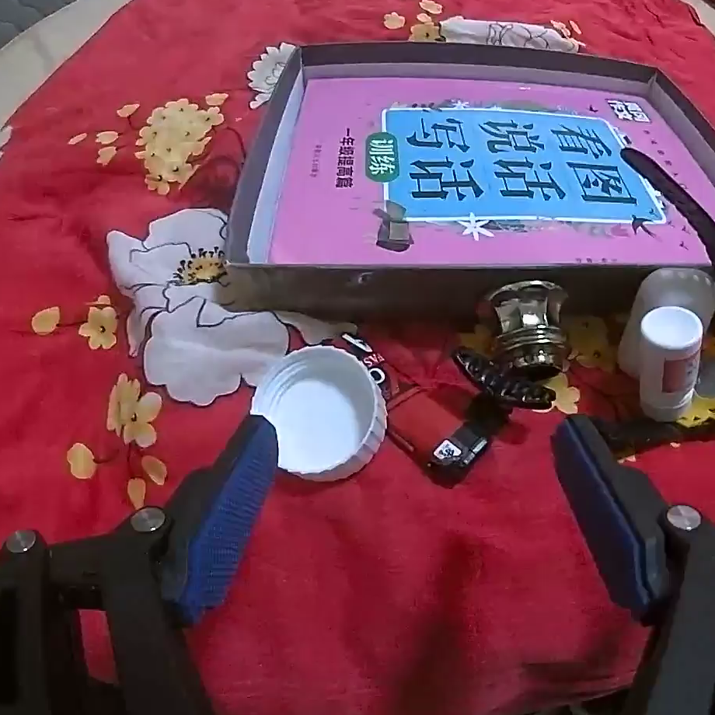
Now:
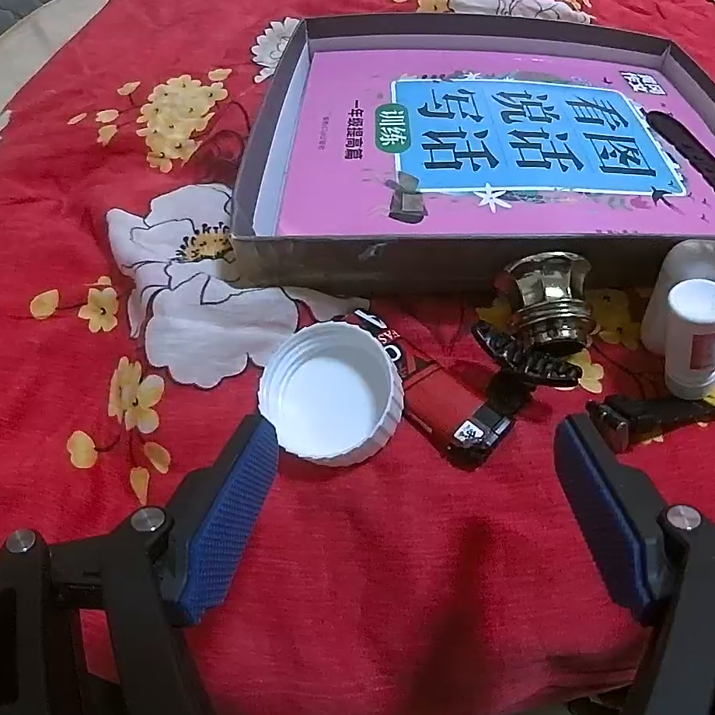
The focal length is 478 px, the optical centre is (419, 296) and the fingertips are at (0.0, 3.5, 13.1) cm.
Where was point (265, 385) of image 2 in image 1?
[257, 404]
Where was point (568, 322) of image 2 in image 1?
[544, 348]
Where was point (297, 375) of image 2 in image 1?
[287, 394]
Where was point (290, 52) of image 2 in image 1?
[285, 78]
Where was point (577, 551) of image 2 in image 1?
[554, 561]
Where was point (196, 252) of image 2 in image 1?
[192, 275]
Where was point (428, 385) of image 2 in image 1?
[410, 407]
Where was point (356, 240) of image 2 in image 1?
[344, 268]
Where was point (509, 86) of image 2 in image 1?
[496, 115]
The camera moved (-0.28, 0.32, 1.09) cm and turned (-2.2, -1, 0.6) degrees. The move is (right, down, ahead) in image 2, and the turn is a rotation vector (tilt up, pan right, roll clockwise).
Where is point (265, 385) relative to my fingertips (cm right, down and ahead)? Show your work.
Same point in image 1: (257, 404)
Lens distortion: small
With the camera's turn undone = (257, 404) rotated by (2.2, 1, -0.6) degrees = (269, 386)
Parallax in x = 269 - 265 = 4 px, too small to triangulate
Estimated depth ~ 16.3 cm
Right of the camera ~ -5.5 cm
Down from the camera ~ 3.2 cm
Offset = (right, down, depth) - fingertips = (-5.5, 3.2, 16.3) - (0.0, 3.5, 13.1) = (-5.5, -0.3, 3.2) cm
Would closing now pinch that exact spot? no
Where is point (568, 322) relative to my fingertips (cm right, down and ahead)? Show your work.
Same point in image 1: (544, 348)
Lens distortion: too large to triangulate
Estimated depth ~ 17.9 cm
Right of the camera ~ 5.8 cm
Down from the camera ~ 1.0 cm
Offset = (right, down, depth) - fingertips = (5.8, 1.0, 17.9) - (0.0, 3.5, 13.1) = (5.8, -2.5, 4.8) cm
Would closing now pinch that exact spot? no
